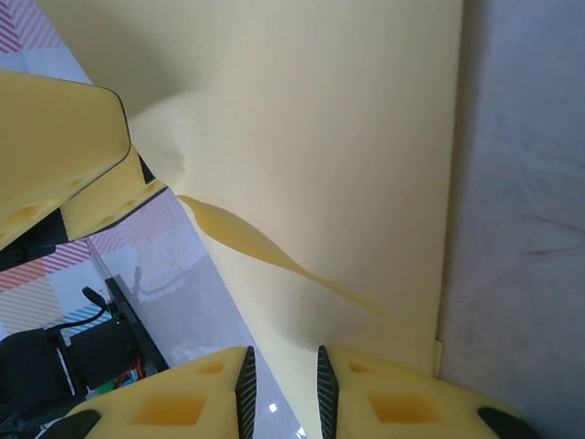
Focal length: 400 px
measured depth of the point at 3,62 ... 54.1 cm
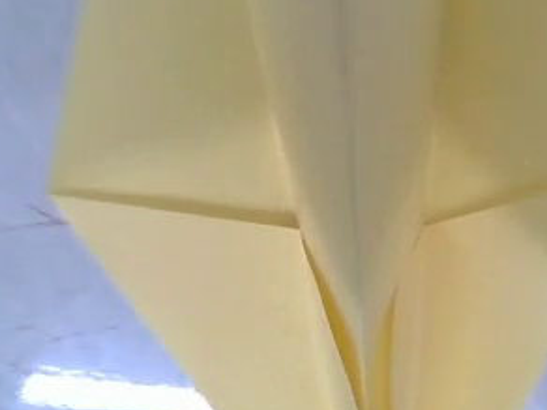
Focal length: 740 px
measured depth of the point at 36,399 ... 18.5 cm
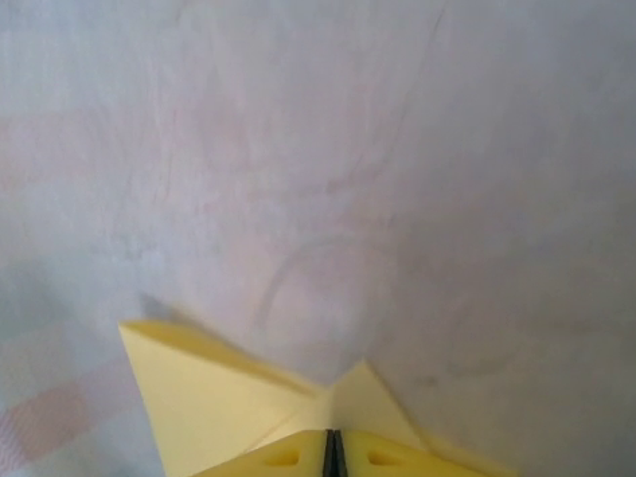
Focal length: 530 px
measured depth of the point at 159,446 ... 14.0 cm
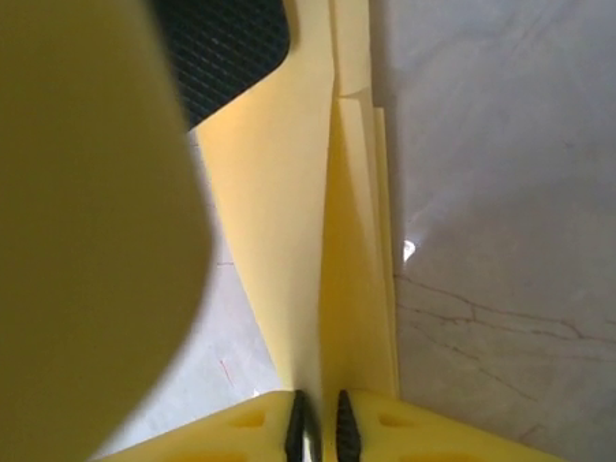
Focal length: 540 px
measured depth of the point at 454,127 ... 6.5 cm
